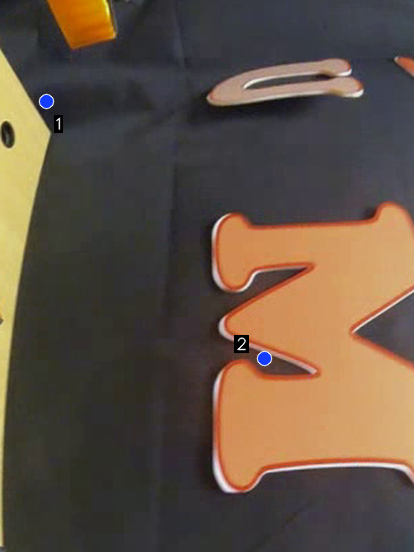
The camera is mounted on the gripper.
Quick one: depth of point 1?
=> 89.0 centimeters.
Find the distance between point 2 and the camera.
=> 51.8 centimeters.
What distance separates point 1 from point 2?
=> 80.1 centimeters.
